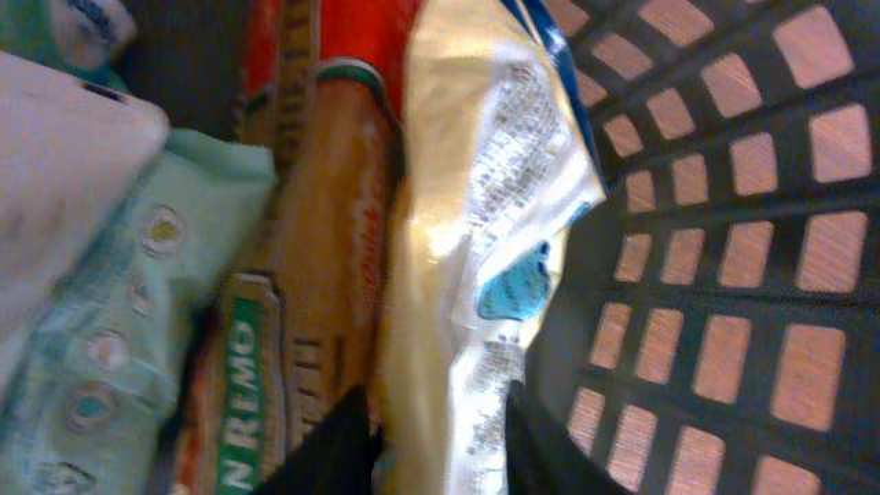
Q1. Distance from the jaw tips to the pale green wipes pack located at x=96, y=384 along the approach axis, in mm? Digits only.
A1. 19

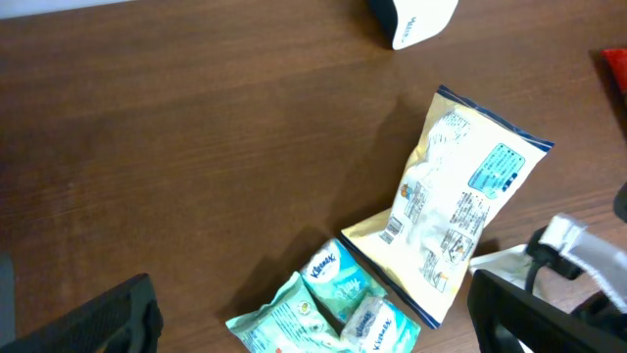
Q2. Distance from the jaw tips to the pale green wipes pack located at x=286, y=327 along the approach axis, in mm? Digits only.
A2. 128

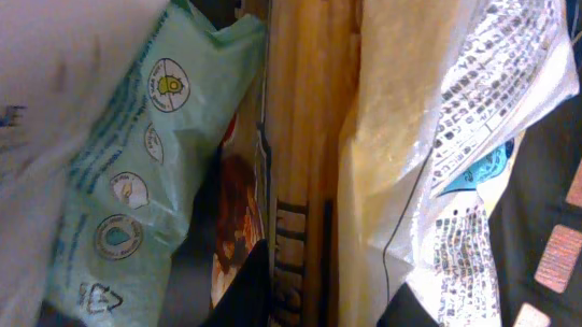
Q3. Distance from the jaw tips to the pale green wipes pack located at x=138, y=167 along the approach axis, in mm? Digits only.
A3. 14

